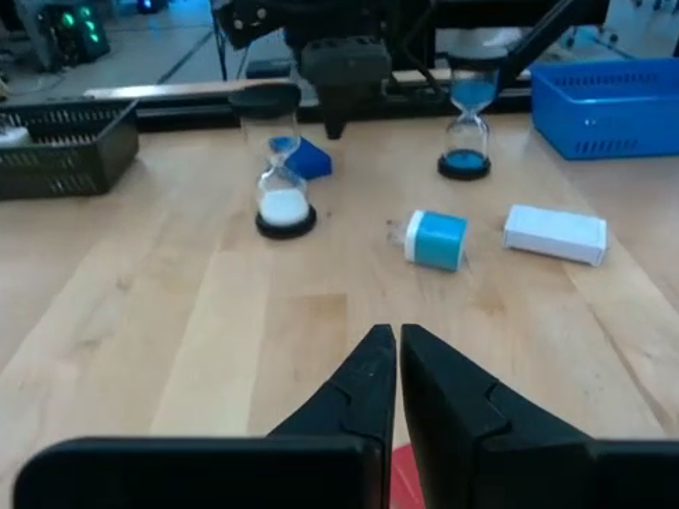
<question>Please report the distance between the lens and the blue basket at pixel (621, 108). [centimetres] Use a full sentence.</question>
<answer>The camera is separated from the blue basket at pixel (621, 108) by 36.7cm.</answer>
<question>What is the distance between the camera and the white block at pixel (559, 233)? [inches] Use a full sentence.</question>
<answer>Measured from the camera, the white block at pixel (559, 233) is 11.5in away.</answer>
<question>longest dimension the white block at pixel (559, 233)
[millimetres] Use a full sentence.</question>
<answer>The true length of the white block at pixel (559, 233), not its pixel size, is 61mm.</answer>
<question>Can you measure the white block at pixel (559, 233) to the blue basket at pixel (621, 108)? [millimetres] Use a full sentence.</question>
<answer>The estimated distance from the blue basket at pixel (621, 108) to the white block at pixel (559, 233) is 156mm.</answer>
